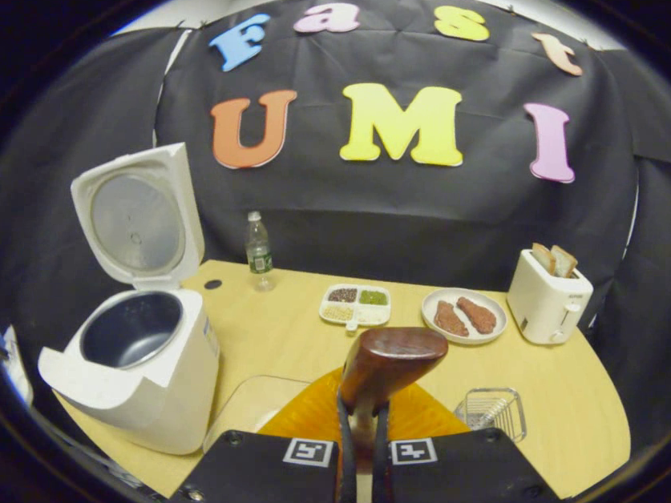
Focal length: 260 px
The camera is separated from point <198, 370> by 0.276 metres.
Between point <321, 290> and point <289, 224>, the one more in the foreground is point <321, 290>.
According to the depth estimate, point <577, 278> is 0.351 metres from the camera.
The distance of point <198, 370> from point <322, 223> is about 0.592 metres.
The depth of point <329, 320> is 0.528 metres.
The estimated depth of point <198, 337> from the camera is 0.304 metres.
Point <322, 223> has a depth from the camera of 0.779 metres.
